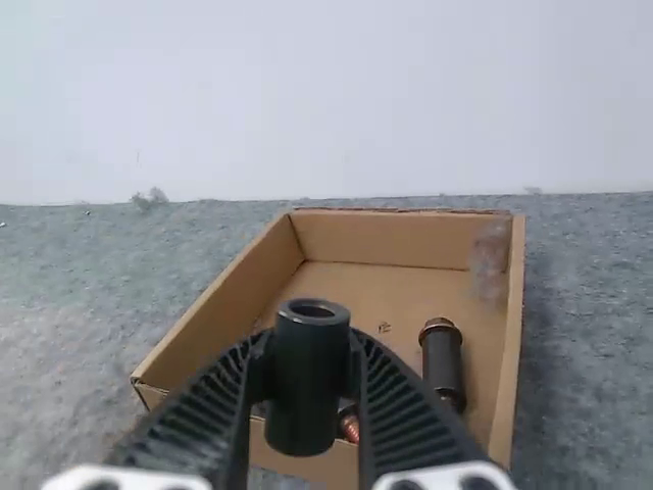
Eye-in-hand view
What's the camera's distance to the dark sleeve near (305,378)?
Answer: roughly 4.1 inches
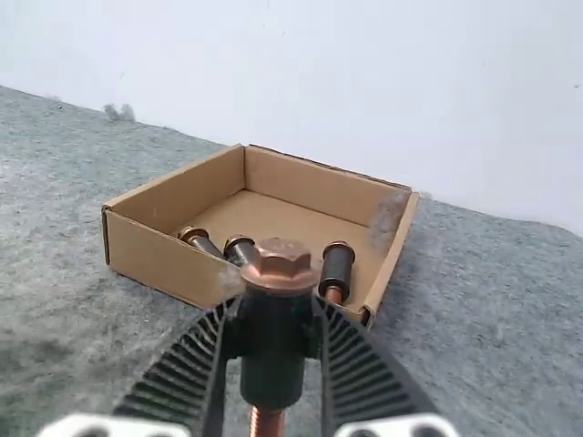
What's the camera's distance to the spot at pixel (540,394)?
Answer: roughly 7.8 inches
